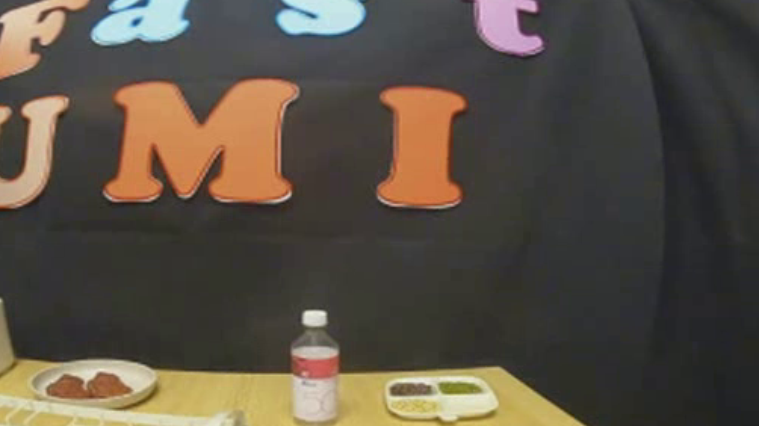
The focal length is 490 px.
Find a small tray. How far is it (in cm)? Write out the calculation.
Location: (421, 405)
Opposite edges: (386, 398), (496, 398)
Size in the image = 496 - 386 = 110 px
Physical size ≈ 15.3 cm
Depth = focal length * physical size / size in the image = 490 * 15.3 / 110 = 68.2 cm
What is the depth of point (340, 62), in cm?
79.8
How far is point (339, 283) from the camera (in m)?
0.828
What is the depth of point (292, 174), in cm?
81.2
